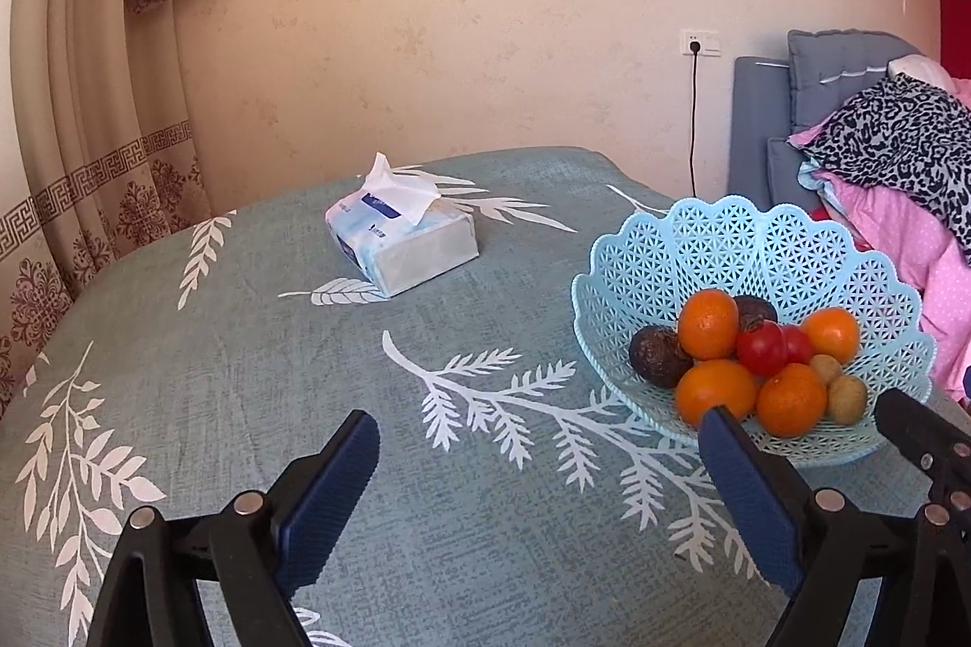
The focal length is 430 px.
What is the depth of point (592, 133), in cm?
122.9
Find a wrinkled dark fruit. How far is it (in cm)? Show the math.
Pixel: (656, 356)
Edge pixels: (641, 377), (676, 333)
Size in the image = √((676 − 641)² + (377 − 333)²) = 56 px
Real size ≈ 3.1 cm
Distance from the camera = focal length × real size / size in the image = 430 × 3.1 / 56 = 23.8 cm
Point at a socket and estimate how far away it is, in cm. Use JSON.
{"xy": [711, 39], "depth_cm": 119.3}
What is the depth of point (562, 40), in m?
1.06
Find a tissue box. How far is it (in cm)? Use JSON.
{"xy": [397, 256], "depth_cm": 31.1}
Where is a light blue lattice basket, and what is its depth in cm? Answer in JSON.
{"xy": [804, 265], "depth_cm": 26.8}
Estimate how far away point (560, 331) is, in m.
0.28
